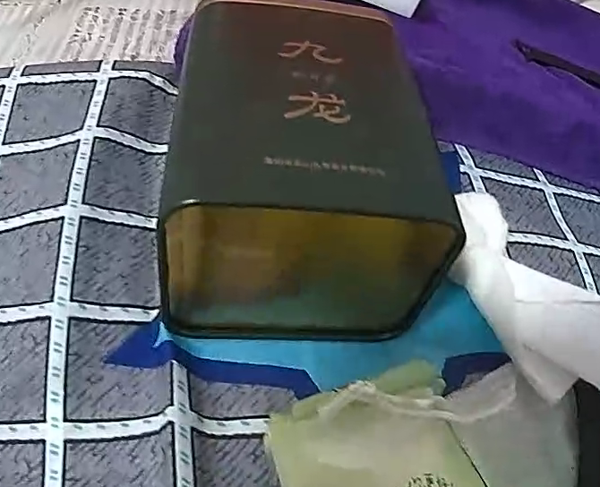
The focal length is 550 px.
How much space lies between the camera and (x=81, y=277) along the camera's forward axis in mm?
176

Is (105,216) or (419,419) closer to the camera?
(419,419)

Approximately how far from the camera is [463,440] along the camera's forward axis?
0.445 feet

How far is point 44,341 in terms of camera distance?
0.524ft

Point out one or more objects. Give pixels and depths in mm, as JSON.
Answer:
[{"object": "dark green tin", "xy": [301, 172], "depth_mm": 138}, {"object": "purple towel", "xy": [524, 72], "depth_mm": 326}, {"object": "crumpled white cloth", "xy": [541, 305], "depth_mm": 171}]

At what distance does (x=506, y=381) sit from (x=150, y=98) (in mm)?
184

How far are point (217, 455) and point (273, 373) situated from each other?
0.033 metres

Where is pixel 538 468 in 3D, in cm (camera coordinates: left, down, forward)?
(-7.4, 6.7, 14.8)

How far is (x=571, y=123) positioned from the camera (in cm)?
24.4

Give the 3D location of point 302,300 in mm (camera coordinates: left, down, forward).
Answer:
(-1, 17, 164)

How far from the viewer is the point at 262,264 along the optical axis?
0.148 meters

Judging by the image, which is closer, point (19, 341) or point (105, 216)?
point (19, 341)

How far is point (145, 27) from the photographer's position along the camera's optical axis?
0.303 m

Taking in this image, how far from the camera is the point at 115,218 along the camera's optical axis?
7.63 inches

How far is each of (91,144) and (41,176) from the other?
2.3cm

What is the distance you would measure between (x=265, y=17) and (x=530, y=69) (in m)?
0.219

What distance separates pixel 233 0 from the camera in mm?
199

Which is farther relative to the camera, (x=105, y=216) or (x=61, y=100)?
(x=61, y=100)
